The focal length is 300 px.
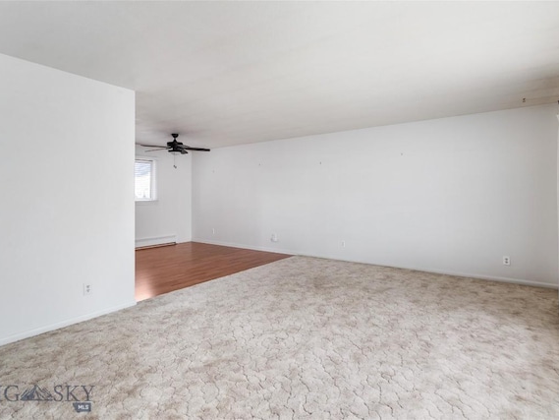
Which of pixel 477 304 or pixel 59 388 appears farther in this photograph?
pixel 477 304

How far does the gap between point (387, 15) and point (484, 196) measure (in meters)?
3.53

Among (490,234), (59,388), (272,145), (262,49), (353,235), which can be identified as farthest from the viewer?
(272,145)

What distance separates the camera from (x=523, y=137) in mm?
4088

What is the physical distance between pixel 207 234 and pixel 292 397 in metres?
6.63

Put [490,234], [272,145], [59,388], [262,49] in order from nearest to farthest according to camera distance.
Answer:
[59,388] < [262,49] < [490,234] < [272,145]

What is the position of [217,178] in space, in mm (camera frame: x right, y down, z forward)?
(-1595, -816, 7898)

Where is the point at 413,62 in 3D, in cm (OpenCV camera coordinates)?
(122, -134, 270)

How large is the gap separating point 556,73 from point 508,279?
2809 mm

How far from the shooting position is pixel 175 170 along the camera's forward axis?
8.17 meters

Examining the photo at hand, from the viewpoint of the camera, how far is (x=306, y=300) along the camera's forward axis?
3668 millimetres

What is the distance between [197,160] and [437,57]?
22.3 feet

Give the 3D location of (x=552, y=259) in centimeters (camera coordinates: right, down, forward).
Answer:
(370, 67, 396)

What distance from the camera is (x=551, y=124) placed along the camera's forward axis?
3.93 m

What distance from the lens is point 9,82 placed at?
2.66 m

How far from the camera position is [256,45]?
2.40 meters

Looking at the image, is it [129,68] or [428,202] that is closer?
[129,68]

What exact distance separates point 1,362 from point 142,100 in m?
2.99

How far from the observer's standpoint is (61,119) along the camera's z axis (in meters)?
2.97

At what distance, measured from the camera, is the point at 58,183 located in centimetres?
295

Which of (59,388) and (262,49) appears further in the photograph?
(262,49)

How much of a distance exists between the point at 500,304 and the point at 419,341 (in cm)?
157

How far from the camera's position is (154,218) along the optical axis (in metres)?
7.73
